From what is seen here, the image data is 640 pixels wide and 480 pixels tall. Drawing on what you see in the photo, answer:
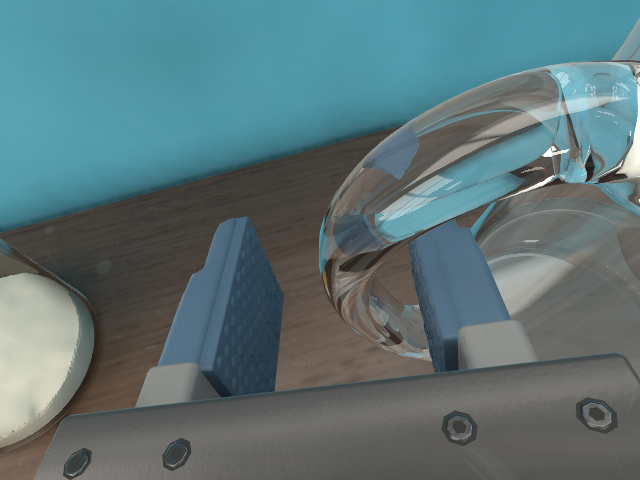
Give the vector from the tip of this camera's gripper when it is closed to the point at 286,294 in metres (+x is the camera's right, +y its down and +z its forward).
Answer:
(-0.026, 0.032, 0.122)

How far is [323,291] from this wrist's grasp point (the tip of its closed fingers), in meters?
0.126

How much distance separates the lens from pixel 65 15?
0.617 feet

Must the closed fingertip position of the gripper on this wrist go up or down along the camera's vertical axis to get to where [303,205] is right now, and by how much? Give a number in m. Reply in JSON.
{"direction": "up", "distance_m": 0.026}

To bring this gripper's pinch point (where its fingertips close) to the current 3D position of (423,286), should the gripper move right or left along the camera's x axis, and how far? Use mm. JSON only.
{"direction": "right", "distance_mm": 19}

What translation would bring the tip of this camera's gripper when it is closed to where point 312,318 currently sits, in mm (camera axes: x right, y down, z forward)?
(-10, 45, 114)

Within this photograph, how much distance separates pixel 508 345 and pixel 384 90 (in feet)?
0.819

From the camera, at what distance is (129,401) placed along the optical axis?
227 mm

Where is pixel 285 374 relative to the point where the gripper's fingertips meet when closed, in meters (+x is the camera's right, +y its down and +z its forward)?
(-0.025, 0.074, 0.099)

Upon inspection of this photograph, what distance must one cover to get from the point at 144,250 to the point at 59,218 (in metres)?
0.072

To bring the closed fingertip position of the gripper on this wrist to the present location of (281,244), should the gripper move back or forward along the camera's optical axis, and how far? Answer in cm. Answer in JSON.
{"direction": "forward", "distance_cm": 14.0}

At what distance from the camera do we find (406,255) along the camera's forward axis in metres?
0.263

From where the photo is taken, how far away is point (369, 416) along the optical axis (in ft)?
0.201

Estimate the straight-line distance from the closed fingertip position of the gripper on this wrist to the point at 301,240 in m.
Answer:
0.141

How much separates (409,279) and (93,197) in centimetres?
22.6

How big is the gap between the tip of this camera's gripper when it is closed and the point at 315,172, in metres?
0.176

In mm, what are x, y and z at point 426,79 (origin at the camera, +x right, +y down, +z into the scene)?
(76, -114, 290)

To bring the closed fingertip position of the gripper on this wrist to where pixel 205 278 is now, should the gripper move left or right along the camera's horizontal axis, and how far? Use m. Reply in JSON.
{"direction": "left", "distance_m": 0.035}

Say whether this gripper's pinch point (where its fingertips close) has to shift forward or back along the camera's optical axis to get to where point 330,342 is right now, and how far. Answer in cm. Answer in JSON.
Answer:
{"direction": "forward", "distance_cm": 10.6}

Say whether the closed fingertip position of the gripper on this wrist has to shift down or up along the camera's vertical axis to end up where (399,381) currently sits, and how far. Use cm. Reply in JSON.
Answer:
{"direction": "down", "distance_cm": 2.0}
